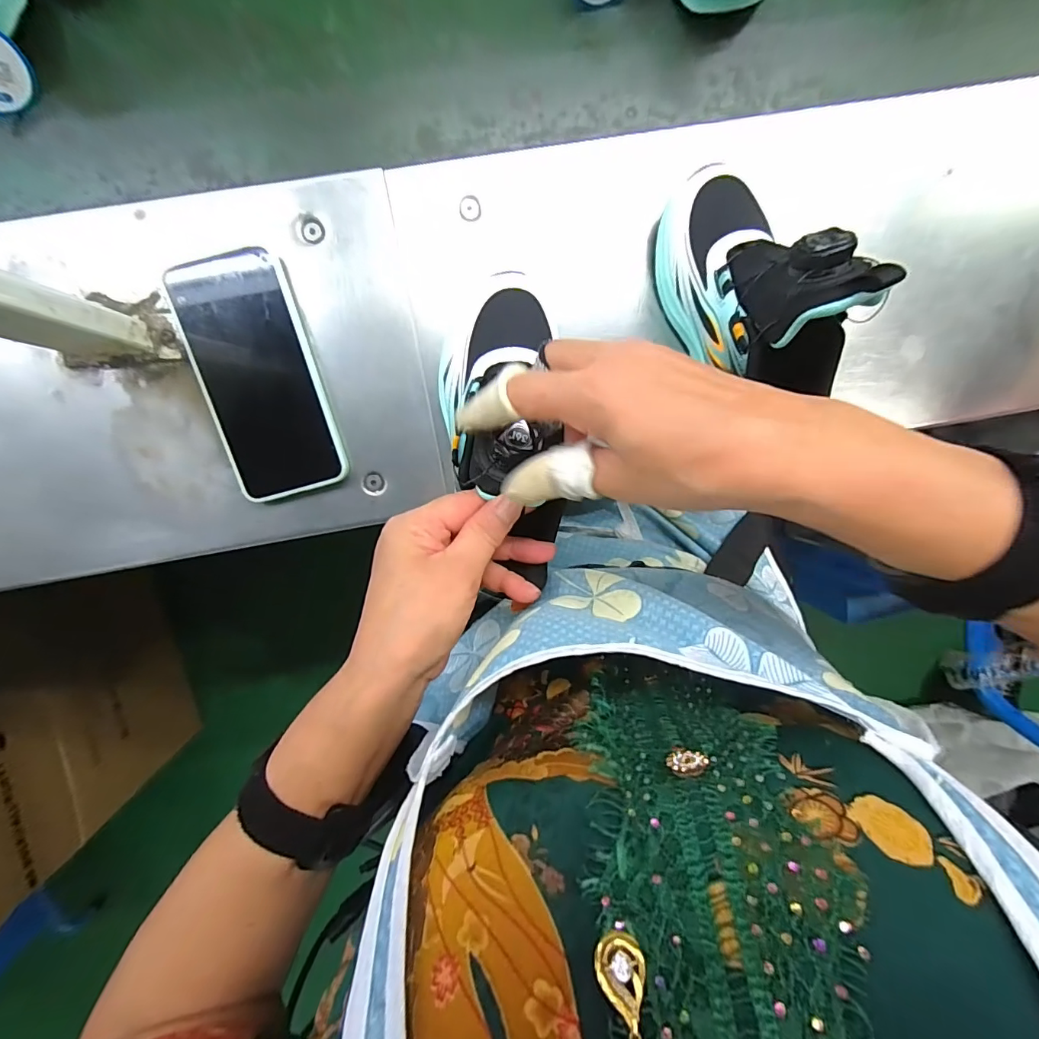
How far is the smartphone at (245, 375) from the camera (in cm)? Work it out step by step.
Opposite edges: (217, 255), (294, 496)
True span parallel to the image plane ≈ 17.5 cm
Span in the image = √((294 - 217)² + (496 - 255)²) = 253 px
Focal length ≈ 470 px
Depth = focal length · true span / span in the image = 470 · 17.5 / 253 = 32.5 cm
